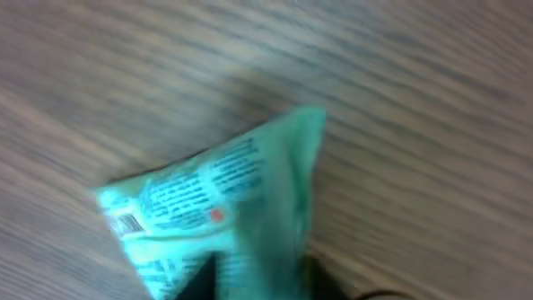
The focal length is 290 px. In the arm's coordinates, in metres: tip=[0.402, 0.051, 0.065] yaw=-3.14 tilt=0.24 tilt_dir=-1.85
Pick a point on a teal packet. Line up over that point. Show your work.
Teal packet: at (223, 203)
Spot straight below the gripper: (258, 200)
Offset right in the image ≈ -0.019 m
Offset up in the image ≈ -0.001 m
Image right, in the arm's axes = (cos(yaw), sin(yaw)) = (cos(-3.14), sin(-3.14)) = (-1.000, -0.002)
Image up, in the arm's axes = (-sin(yaw), cos(yaw)) = (0.002, -1.000)
Move = offset right * image right + offset up * image up = -0.019 * (-1.000, -0.002) + (-0.001) * (0.002, -1.000) = (0.019, 0.001) m
Target = tip + move = (0.402, 0.051) + (0.019, 0.001) = (0.421, 0.052) m
Length of the move = sqrt(0.019^2 + 0.001^2) = 0.019 m
Lined up before the move (within 0.02 m)? 0.019 < 0.02, so yes
